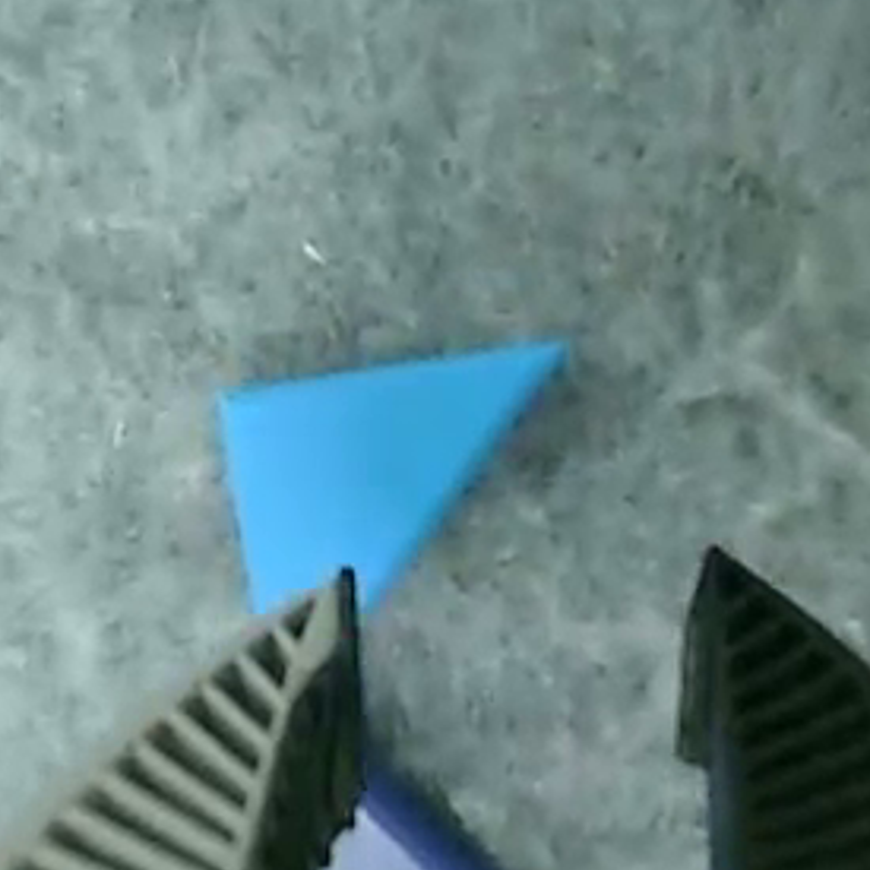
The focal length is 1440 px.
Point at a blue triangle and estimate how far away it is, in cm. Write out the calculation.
Position in the image: (346, 466)
Edge pixels: (387, 365), (415, 549)
Apparent span = sqrt((415 - 387)**2 + (549 - 365)**2) = 186 px
Actual span ~ 1.8 cm
Depth = focal length * actual span / apparent span = 1440 * 1.8 / 186 = 13.9 cm
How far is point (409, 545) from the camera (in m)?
0.137
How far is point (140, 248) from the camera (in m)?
0.141
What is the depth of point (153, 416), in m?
0.143
